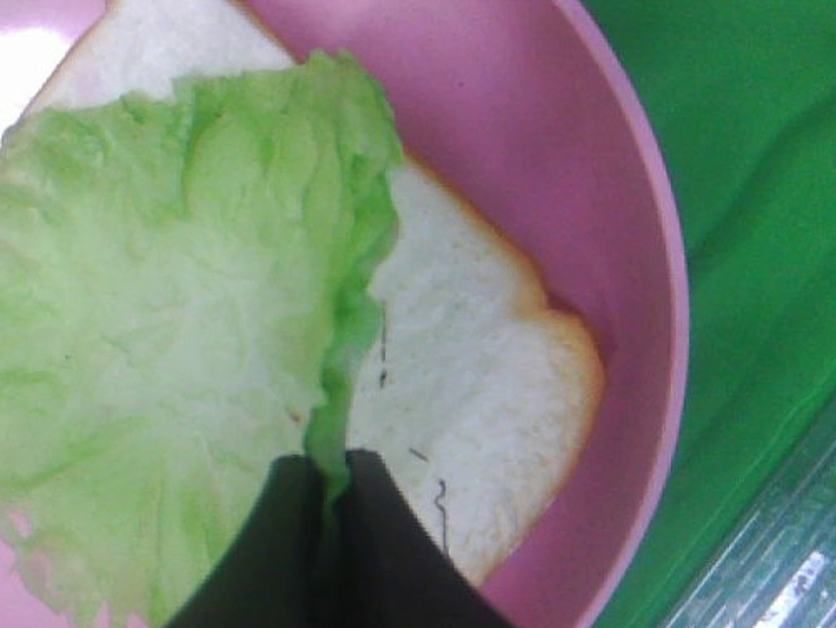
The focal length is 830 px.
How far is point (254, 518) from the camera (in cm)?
9.6
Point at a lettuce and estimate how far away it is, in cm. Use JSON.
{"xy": [164, 321], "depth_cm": 13.9}
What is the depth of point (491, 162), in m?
0.16
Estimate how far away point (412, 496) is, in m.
0.17
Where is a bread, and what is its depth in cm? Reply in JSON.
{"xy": [479, 381], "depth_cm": 16.4}
